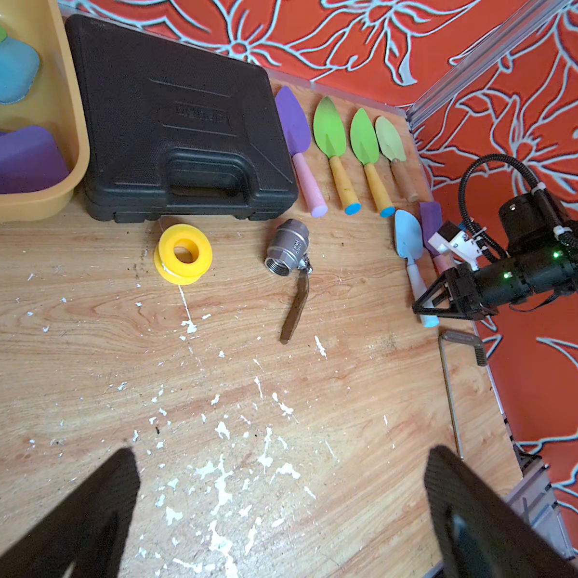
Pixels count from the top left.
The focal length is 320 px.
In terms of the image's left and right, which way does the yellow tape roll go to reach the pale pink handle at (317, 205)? Right.
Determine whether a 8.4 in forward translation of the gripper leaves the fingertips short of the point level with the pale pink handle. Yes.
